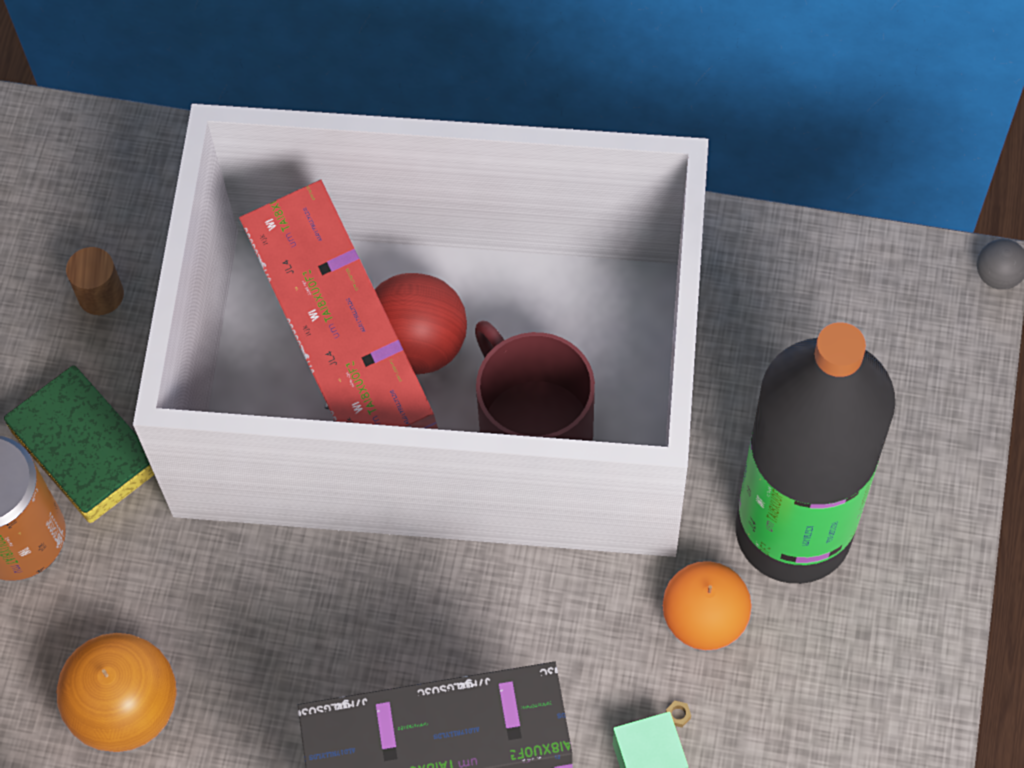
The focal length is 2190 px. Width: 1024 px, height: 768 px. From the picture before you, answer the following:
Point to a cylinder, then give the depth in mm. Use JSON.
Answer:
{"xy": [95, 281], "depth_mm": 1690}

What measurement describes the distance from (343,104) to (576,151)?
0.807 meters

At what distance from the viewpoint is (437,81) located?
7.474ft

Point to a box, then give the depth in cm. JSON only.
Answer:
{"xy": [336, 312], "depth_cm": 156.1}

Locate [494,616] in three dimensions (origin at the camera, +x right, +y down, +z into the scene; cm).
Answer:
(-1.3, 17.2, 161.3)

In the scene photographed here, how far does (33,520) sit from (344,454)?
23.9 centimetres

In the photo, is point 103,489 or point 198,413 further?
point 103,489

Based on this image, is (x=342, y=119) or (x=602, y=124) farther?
(x=602, y=124)

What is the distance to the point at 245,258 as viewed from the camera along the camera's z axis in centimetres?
174.3

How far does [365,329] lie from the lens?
61.36 inches

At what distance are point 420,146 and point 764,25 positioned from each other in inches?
23.05

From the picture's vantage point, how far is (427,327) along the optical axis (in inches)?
64.25

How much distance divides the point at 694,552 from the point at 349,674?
271 mm

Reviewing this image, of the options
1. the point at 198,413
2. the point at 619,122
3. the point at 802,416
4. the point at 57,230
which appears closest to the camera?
the point at 802,416

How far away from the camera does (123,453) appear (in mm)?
1647

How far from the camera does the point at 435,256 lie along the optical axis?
174.0 cm

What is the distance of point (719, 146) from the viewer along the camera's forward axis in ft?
7.498

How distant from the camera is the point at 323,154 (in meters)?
1.631

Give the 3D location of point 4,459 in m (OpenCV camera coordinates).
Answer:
(-0.361, 0.054, 1.556)
